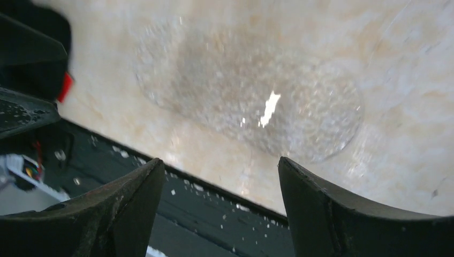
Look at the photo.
What's the remaining forward stroke to the plastic sheet at pixel (259, 91)? Tell me briefly.
Roughly 13.2 cm ahead of the tips.
Can you confirm the plastic sheet at pixel (259, 91) lies to the right of the end effector? (yes/no)
Yes.
